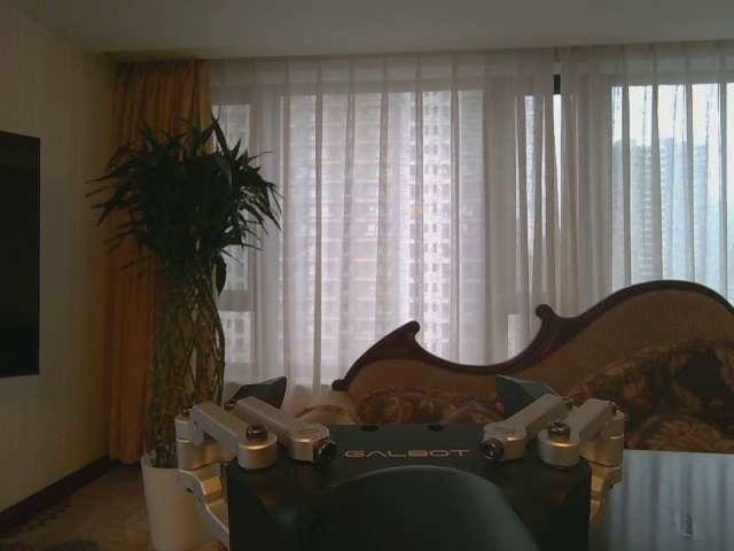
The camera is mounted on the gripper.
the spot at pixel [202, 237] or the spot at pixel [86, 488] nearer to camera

spot at pixel [202, 237]

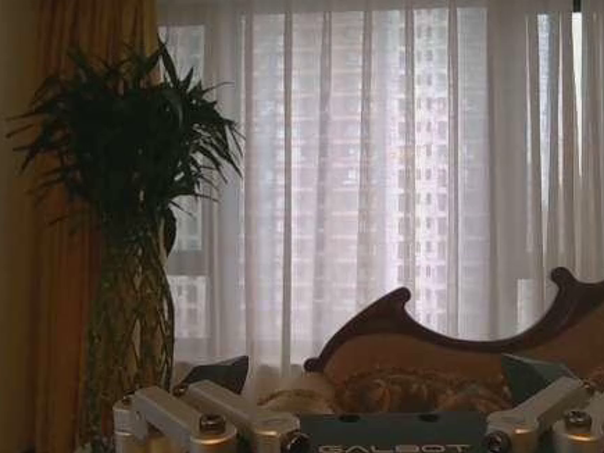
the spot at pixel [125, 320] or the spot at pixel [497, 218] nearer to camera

spot at pixel [125, 320]

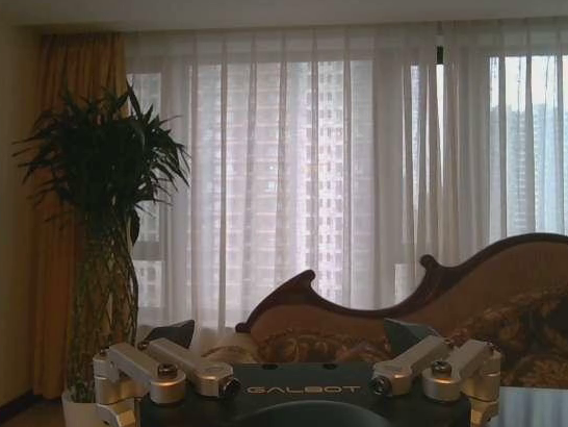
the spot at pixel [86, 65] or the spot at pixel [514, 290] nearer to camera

spot at pixel [514, 290]

